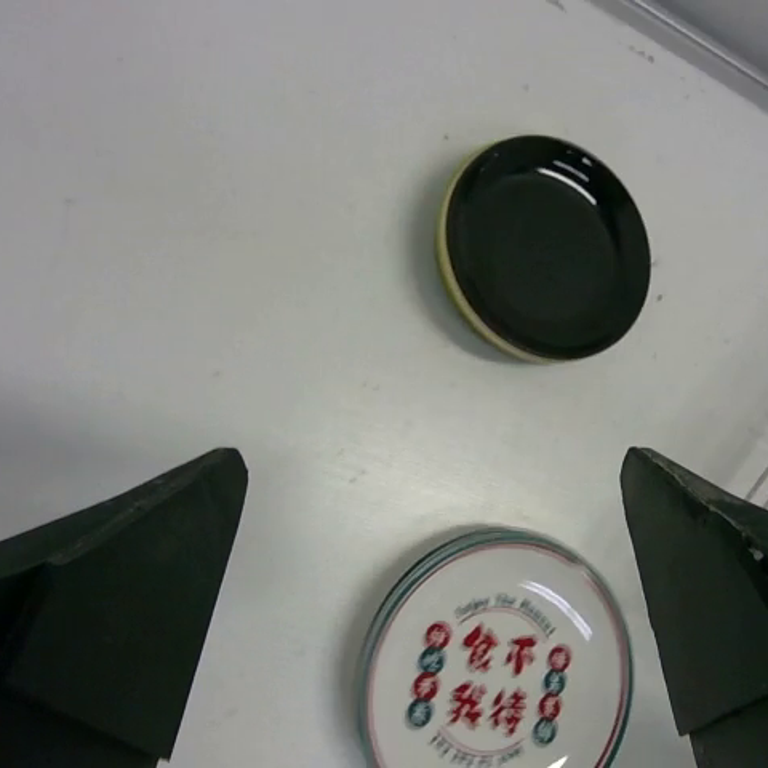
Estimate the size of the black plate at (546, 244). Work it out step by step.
True span ≈ 15.1 cm
Edges: (491, 147), (594, 354)
Span in the image = √((594 - 491)² + (354 - 147)²) = 231 px
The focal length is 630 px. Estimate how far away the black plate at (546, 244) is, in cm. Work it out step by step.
Depth = focal length · true span / span in the image = 630 · 15.1 / 231 = 41.2 cm
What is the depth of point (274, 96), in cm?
39.0
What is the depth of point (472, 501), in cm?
40.1
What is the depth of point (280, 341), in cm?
37.2
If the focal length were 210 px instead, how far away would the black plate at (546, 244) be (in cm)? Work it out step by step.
Depth = focal length · true span / span in the image = 210 · 15.1 / 231 = 13.7 cm
